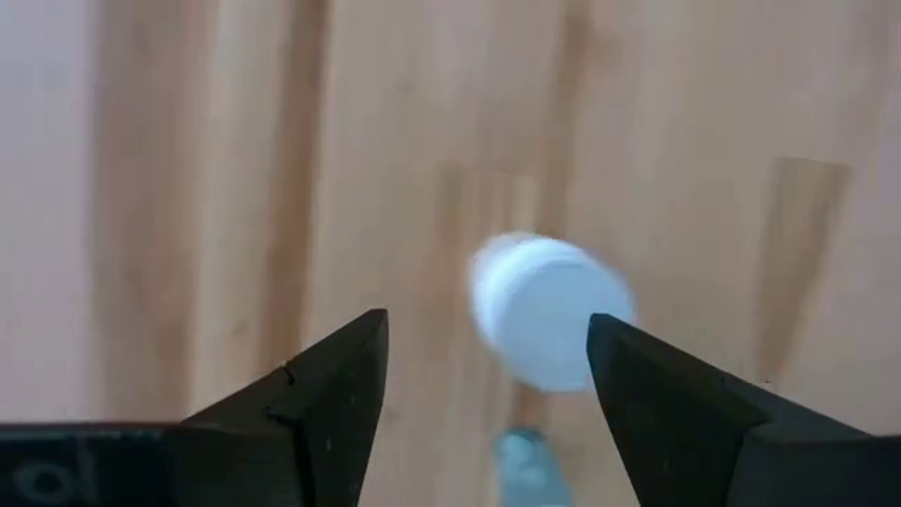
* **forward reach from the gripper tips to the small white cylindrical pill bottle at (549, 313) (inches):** 1.1
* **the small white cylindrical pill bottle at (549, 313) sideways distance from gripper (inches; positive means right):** 0.8
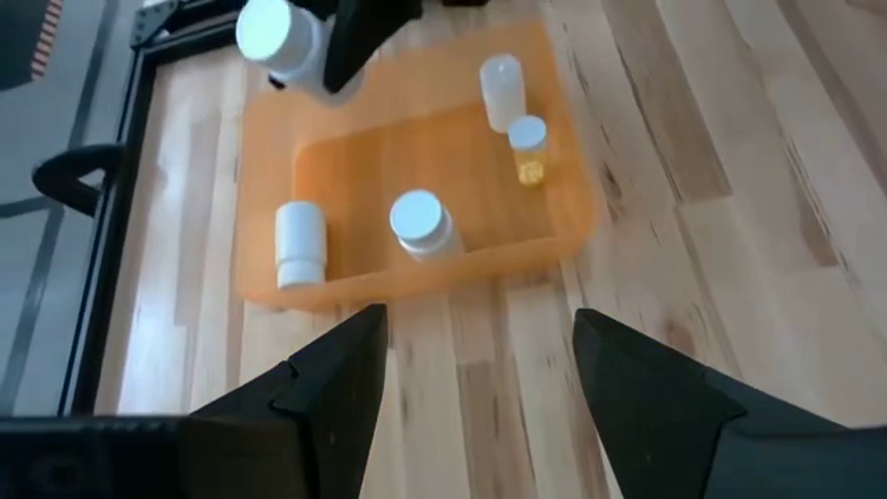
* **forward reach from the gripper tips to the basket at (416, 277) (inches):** 8.0
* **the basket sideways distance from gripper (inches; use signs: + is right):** -1.3
